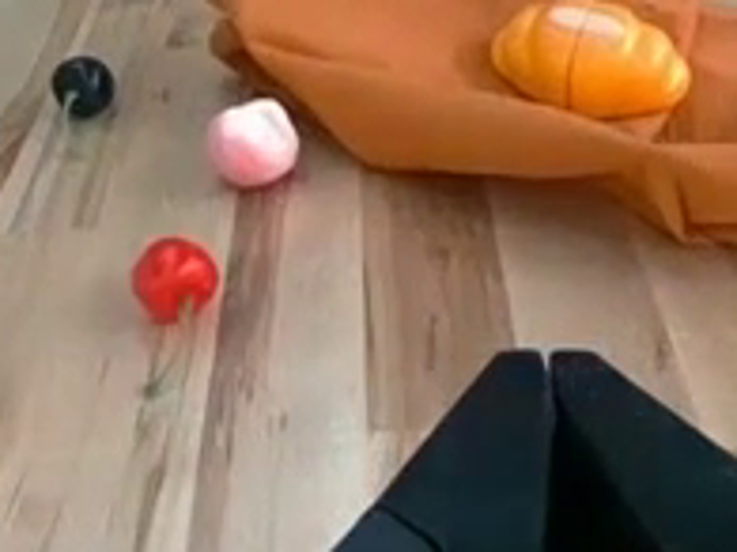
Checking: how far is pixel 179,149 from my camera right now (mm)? Around 478 millimetres.
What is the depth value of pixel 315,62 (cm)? Around 45.6 centimetres.
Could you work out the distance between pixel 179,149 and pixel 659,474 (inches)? Around 16.3 inches.
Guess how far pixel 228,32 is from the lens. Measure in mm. Around 492 millimetres.
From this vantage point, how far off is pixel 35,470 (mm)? Around 333 millimetres.
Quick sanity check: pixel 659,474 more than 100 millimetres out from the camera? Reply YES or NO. NO.
